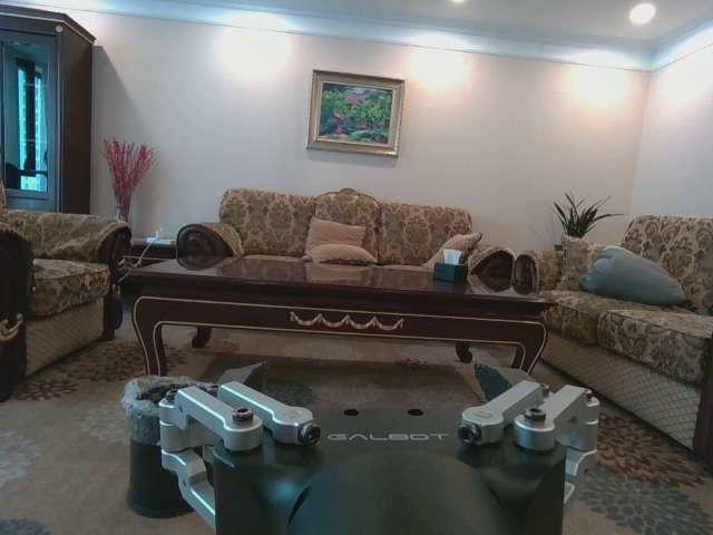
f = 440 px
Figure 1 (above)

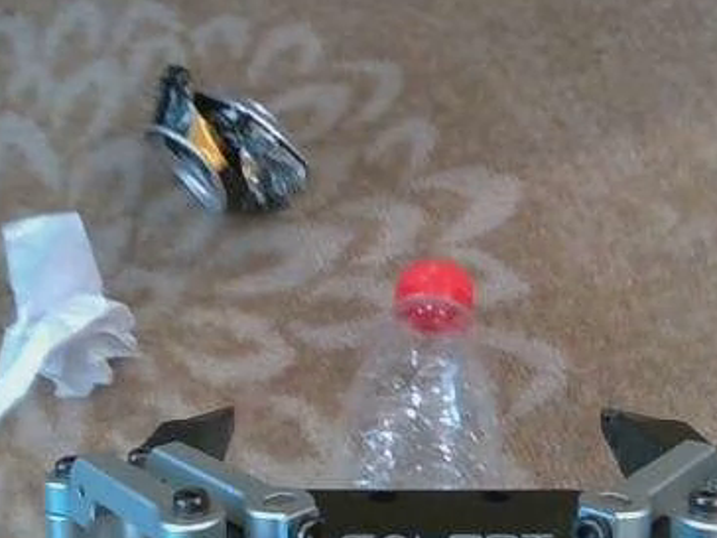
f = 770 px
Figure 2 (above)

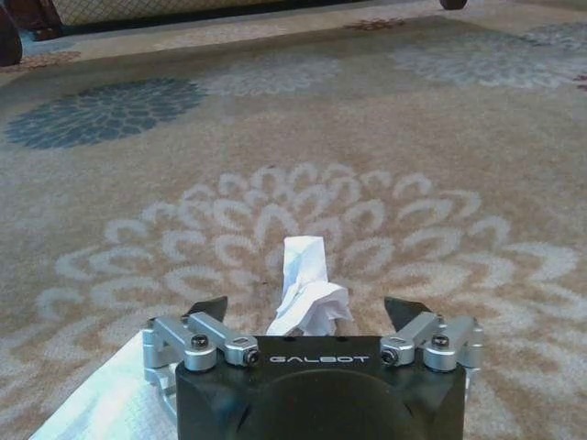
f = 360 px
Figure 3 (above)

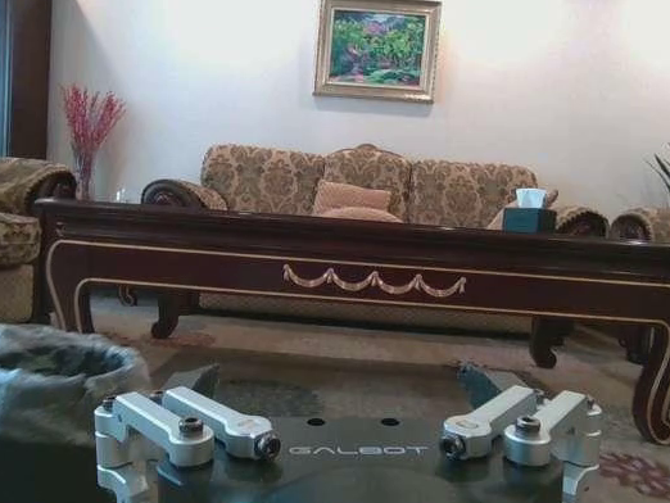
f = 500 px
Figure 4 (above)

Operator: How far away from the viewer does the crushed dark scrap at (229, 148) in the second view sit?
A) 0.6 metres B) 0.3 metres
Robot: B
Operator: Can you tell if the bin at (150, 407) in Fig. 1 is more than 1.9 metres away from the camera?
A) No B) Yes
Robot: A
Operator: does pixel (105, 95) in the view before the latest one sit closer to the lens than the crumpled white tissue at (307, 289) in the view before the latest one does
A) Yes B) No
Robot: B
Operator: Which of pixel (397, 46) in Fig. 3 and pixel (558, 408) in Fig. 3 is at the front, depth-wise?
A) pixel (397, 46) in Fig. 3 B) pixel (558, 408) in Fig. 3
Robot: B
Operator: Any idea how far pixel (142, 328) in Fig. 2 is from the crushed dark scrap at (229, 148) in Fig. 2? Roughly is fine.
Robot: 0.1 metres.
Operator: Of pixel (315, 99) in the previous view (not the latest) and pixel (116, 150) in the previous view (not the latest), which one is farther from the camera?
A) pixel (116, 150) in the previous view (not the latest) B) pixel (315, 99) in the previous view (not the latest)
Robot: B
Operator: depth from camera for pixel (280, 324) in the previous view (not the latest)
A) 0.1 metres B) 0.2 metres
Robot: B
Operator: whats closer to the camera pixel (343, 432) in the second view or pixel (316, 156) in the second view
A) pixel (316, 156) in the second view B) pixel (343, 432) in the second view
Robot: B
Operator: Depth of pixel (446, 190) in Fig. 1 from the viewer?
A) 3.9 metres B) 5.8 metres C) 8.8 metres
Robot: A
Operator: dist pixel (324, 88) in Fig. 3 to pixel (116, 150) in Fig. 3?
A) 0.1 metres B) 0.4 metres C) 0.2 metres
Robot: B
